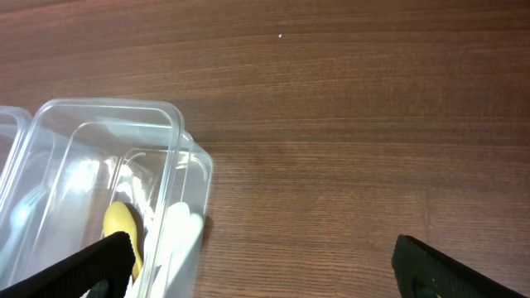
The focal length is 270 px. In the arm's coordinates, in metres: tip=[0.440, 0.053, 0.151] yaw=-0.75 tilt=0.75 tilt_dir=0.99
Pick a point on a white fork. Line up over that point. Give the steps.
White fork: at (22, 210)
Where the gripper would land: (289, 238)
Error right in the picture ≈ -0.202 m
Error up in the picture ≈ 0.018 m
Picture right, in the arm's axes = (cos(yaw), sin(yaw)) = (cos(-0.75), sin(-0.75)) = (0.732, -0.682)
Picture up, in the arm's axes = (-sin(yaw), cos(yaw)) = (0.682, 0.732)
Move = error right × picture right + error up × picture up = -0.202 × (0.732, -0.682) + 0.018 × (0.682, 0.732) = (-0.136, 0.151) m
New position = tip + move = (0.440, 0.053) + (-0.136, 0.151) = (0.304, 0.204) m
Distance to move = √((-0.136)² + 0.151²) = 0.203 m
Lined up to begin with (within 0.02 m)? 0.203 ≥ 0.02, so no
